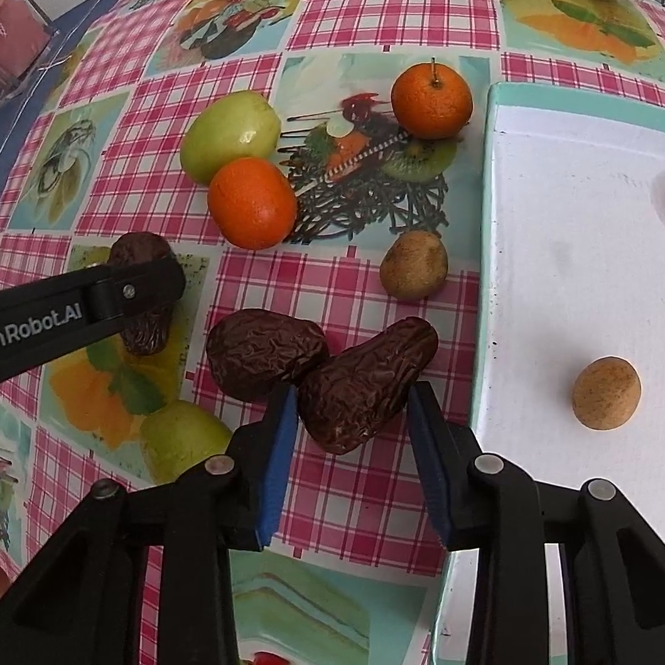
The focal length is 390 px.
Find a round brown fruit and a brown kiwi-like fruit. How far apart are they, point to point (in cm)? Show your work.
Round brown fruit: pixel (606, 393), depth ≈ 10.4 cm
Brown kiwi-like fruit: pixel (413, 265), depth ≈ 13.3 cm
Offset across the image ≈ 7.6 cm
Depth offset = 13.3 - 10.4 = 2.9 cm
Total distance = √(offset across the image² + depth offset²) = √(7.6² + 2.9²) = 8.1 cm
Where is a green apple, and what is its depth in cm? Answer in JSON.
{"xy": [230, 134], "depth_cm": 15.1}
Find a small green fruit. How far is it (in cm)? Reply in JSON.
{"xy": [183, 441], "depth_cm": 12.1}
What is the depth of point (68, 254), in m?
0.201
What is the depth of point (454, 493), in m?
0.072
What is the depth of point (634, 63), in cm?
14.8
